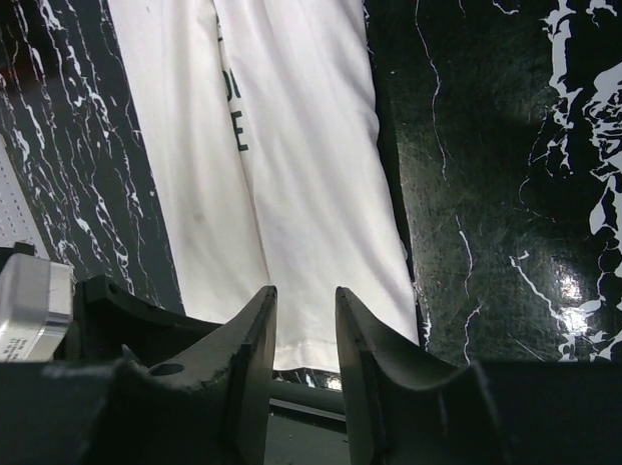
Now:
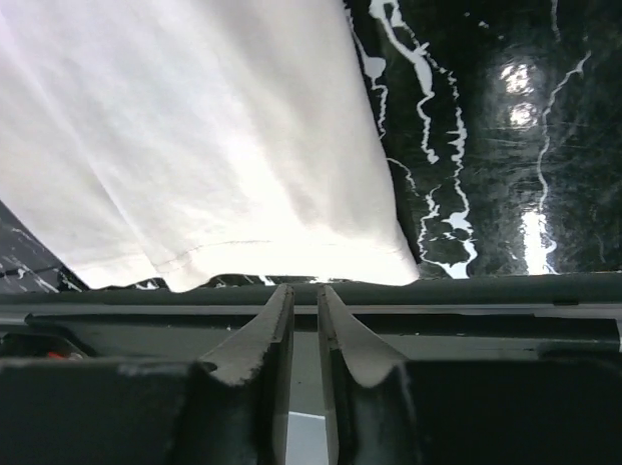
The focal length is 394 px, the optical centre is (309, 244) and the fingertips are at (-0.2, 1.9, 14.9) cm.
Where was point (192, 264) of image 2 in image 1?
[292, 352]
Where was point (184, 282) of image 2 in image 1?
[286, 365]
